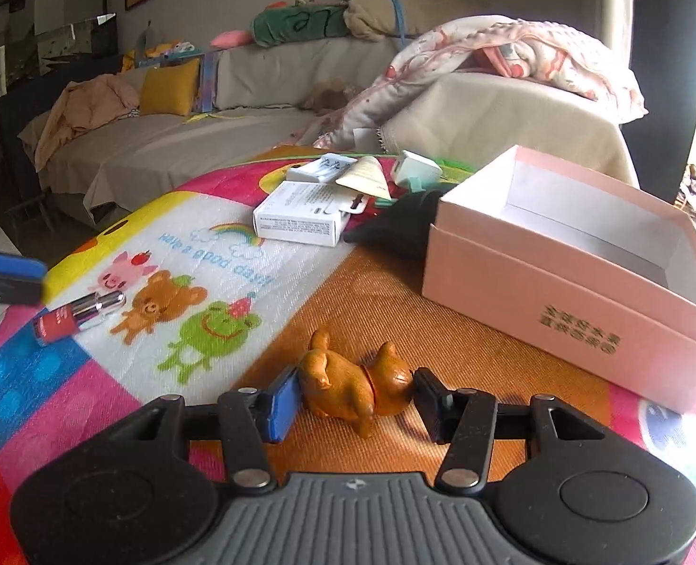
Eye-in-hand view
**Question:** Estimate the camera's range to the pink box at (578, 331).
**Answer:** about 0.163 metres

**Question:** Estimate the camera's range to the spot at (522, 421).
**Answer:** about 0.080 metres

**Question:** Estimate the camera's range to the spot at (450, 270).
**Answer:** about 0.201 metres

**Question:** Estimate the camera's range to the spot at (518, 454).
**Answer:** about 0.135 metres

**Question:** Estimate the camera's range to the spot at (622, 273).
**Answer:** about 0.135 metres

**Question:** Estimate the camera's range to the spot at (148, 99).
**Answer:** about 1.360 metres

